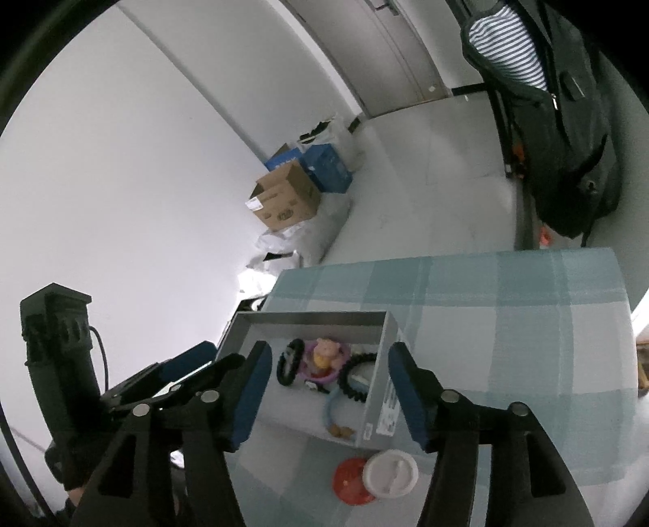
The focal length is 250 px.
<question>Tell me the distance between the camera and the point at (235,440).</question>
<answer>approx. 2.4 inches</answer>
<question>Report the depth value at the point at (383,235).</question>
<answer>approx. 37.2 inches</answer>
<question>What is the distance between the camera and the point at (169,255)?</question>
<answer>approx. 32.5 inches</answer>
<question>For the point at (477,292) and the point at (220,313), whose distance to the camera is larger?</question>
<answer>the point at (220,313)</answer>
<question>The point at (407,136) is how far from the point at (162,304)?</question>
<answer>approx. 64.9 inches</answer>
